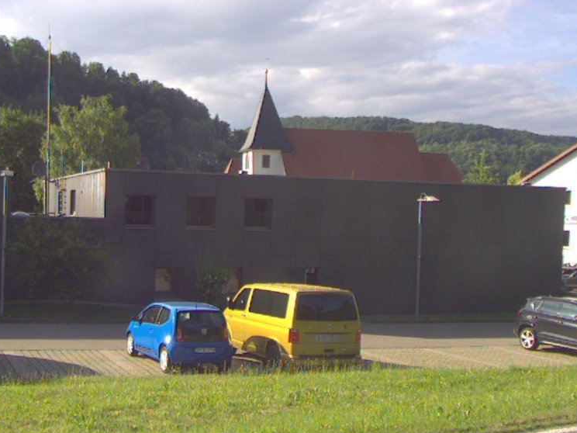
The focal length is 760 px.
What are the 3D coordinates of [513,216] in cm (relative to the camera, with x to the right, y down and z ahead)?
(1006, 5, 3767)

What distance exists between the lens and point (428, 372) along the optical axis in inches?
490

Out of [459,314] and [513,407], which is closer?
[513,407]

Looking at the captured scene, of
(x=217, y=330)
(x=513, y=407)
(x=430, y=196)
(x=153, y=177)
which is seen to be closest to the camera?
(x=513, y=407)

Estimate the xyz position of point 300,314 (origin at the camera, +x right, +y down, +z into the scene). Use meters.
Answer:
(0.22, 2.09, 17.18)

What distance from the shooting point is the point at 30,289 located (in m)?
27.4

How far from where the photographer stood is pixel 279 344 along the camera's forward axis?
17.3 metres

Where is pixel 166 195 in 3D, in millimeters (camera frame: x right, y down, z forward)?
(-4840, -831, 29888)

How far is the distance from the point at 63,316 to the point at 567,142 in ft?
161

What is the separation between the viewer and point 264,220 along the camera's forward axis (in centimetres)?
3199

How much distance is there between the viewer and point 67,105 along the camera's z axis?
225 feet

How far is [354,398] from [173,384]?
96.3 inches

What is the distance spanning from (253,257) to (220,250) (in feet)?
8.42

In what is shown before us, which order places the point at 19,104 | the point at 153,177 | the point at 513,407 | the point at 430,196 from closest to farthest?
the point at 513,407 → the point at 153,177 → the point at 430,196 → the point at 19,104

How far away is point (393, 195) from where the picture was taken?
34779 mm

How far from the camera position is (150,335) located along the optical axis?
1737cm

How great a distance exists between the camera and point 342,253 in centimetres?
3371

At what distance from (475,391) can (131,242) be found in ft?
69.8

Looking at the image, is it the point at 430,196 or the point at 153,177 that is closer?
the point at 153,177

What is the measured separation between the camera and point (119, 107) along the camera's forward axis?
6959 cm

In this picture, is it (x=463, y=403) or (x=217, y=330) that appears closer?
(x=463, y=403)

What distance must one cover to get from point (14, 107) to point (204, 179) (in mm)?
49055

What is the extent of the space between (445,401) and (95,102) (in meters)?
65.0
